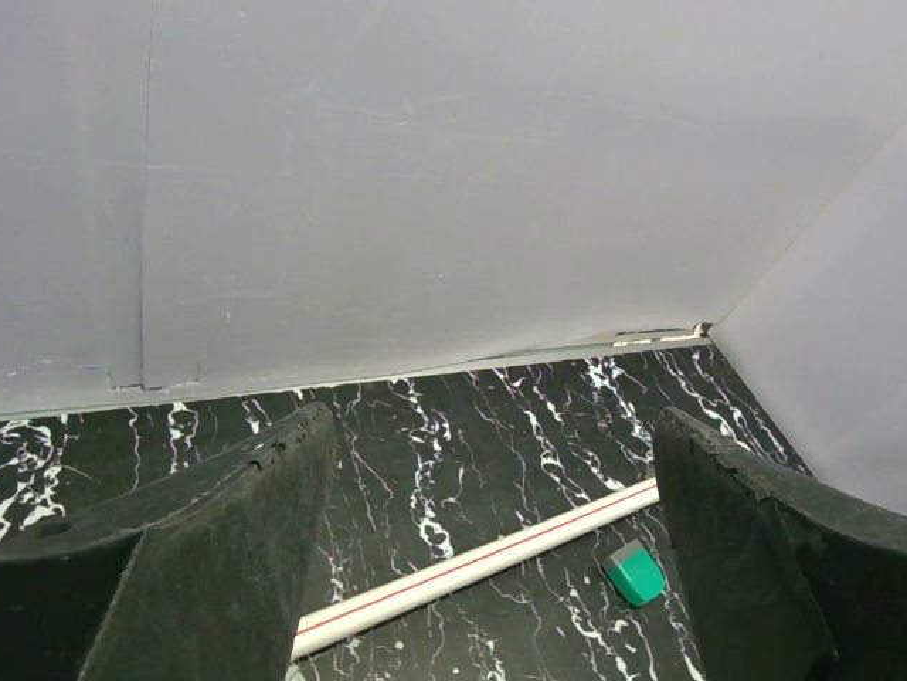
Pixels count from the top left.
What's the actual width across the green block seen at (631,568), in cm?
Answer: approx. 4.6 cm
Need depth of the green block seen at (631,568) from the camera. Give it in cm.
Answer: approx. 57.2 cm
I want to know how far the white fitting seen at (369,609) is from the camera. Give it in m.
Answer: approx. 0.460 m
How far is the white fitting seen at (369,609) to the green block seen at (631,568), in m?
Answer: approx. 0.248 m
